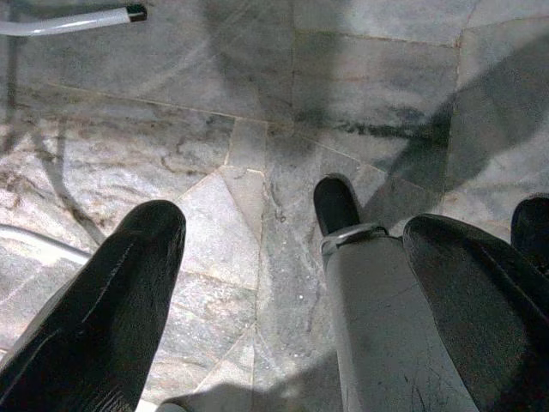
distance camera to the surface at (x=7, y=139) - 70 centimetres
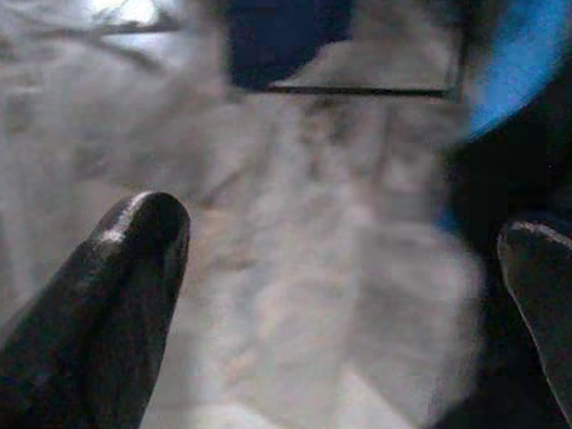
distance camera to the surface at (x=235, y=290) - 90 centimetres
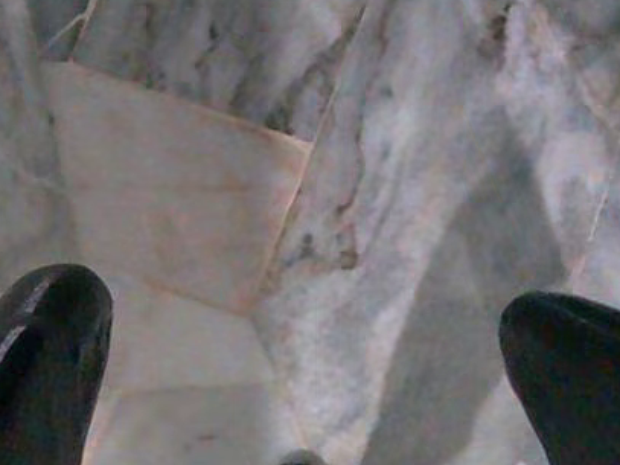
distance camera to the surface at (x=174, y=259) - 66 centimetres
